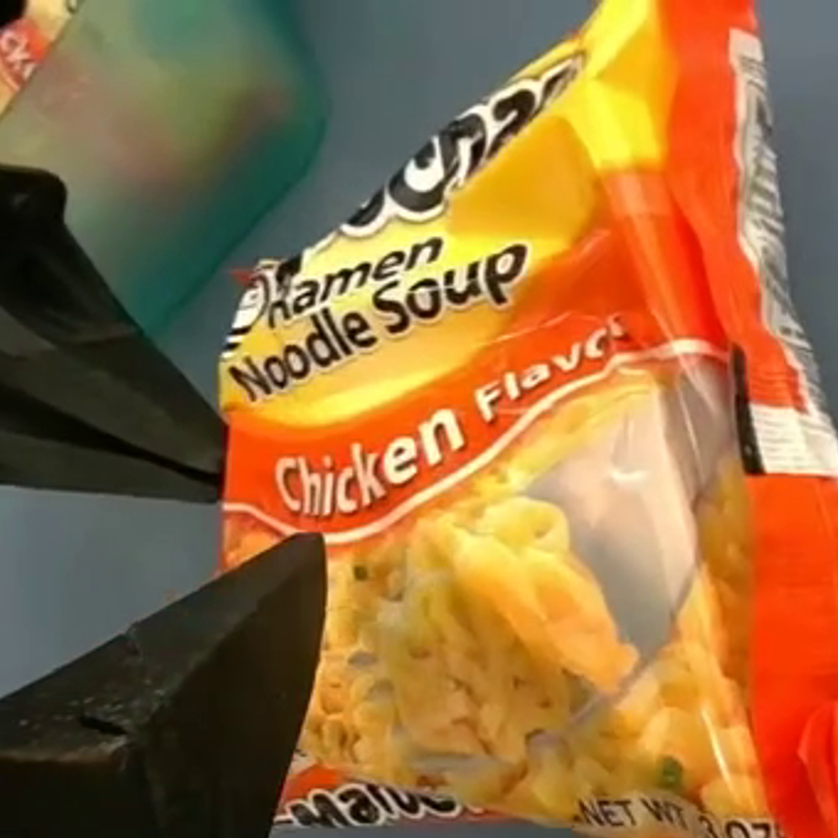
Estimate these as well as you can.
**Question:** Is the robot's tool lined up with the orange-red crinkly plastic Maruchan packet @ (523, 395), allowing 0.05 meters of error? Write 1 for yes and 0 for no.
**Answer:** 1

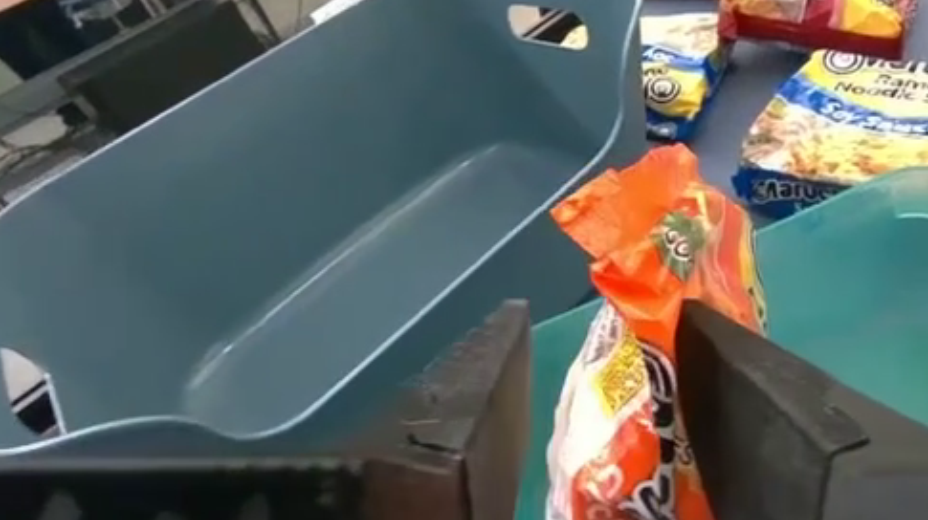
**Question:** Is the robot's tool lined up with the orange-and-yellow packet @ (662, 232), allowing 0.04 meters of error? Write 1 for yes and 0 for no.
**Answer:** 1

